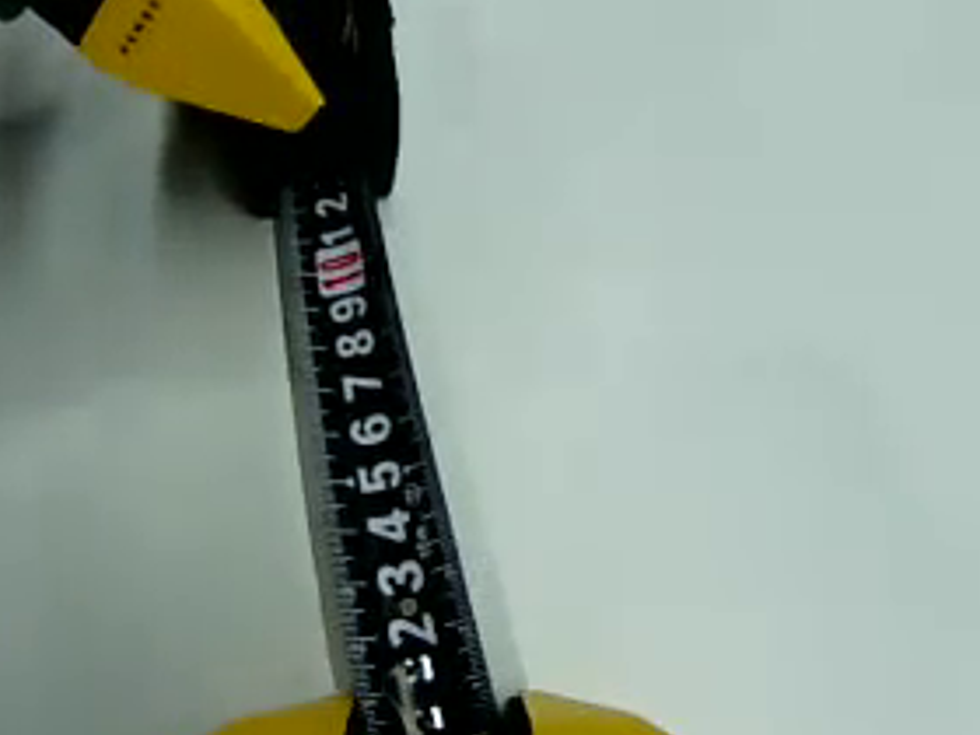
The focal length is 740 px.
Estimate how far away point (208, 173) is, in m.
0.195
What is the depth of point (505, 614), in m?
0.135
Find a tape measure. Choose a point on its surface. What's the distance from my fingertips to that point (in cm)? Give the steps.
Where the fingertips would meet: at (464, 688), depth ≈ 12.5 cm
Tape measure: at (397, 589), depth ≈ 12.4 cm
Ahead = object depth − fingertip depth = 12.4 − 12.5 = -0.1 cm
Right of the fingertips ≈ -1.2 cm
Down from the fingertips ≈ -2.0 cm
Straight-line distance = √(ahead² + right² + down²) = √((-0.1)² + (-1.2)² + (-2.0)²) = 2.3 cm
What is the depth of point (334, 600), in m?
0.128
